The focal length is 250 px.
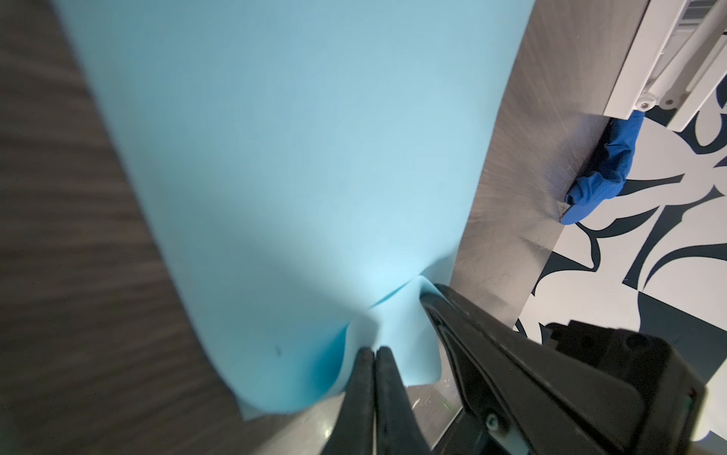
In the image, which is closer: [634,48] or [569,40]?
[569,40]

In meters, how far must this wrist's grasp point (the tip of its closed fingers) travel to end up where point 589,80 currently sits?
0.240

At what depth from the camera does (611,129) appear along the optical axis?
37.6 cm

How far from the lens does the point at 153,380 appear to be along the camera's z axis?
0.144 feet

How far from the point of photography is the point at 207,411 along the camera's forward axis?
0.055m

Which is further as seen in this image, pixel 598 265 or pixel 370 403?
pixel 598 265

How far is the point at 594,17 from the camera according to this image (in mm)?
139

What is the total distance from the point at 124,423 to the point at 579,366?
119 millimetres

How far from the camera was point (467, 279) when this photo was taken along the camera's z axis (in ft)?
0.526

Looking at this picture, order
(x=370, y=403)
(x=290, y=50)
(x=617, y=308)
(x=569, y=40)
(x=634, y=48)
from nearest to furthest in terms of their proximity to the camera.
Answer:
(x=290, y=50), (x=370, y=403), (x=569, y=40), (x=634, y=48), (x=617, y=308)

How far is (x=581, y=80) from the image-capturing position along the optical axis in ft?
0.562

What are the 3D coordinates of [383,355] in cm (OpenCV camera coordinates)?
(0.4, 4.3, 8.5)

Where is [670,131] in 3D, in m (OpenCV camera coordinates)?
(0.580, -0.158, 0.491)

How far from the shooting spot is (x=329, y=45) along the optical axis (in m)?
0.042

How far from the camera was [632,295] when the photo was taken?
20.42 inches

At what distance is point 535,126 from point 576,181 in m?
0.296

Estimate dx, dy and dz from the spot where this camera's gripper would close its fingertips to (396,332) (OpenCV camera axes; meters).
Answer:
(0.011, -0.007, 0.010)

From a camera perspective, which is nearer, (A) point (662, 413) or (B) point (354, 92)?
(B) point (354, 92)

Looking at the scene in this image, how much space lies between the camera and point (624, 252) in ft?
1.730

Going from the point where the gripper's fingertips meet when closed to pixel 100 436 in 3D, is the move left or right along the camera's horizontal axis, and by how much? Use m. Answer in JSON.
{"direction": "left", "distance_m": 0.044}

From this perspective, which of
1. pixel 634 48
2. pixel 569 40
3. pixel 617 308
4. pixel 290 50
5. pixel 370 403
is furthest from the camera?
pixel 617 308

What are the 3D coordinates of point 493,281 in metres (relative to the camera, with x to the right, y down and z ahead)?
(0.108, 0.053, 0.224)

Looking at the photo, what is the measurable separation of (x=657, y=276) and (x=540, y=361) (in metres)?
0.655

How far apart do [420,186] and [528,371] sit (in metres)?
0.069

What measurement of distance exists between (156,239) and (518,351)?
10.4 centimetres

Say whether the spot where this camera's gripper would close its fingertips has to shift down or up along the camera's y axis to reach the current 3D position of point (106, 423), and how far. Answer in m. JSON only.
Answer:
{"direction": "up", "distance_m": 0.020}

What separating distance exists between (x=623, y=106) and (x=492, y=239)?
270mm
